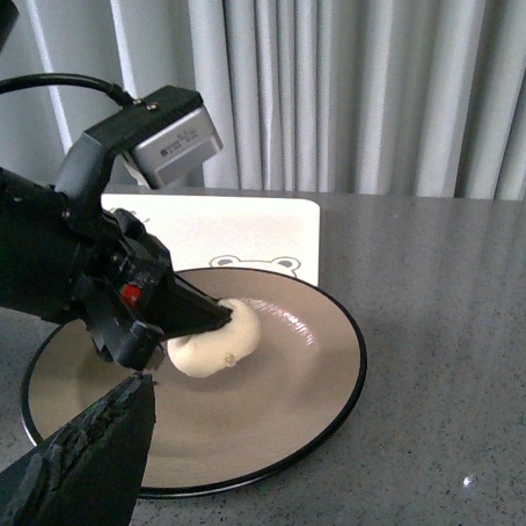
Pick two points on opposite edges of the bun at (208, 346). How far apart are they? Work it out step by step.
Actual size ~ 6.4 cm
Opposite edges: (179, 370), (255, 311)
Apparent size = sqrt((255 - 179)**2 + (370 - 311)**2) = 96 px
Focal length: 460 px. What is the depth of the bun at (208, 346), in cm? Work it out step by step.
Distance = focal length * actual size / apparent size = 460 * 6.4 / 96 = 30.7 cm
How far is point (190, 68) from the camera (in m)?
0.648
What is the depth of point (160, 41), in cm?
62.3
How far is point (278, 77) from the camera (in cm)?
62.1
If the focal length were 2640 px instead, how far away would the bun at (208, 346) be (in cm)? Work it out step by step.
Distance = focal length * actual size / apparent size = 2640 * 6.4 / 96 = 176.0 cm
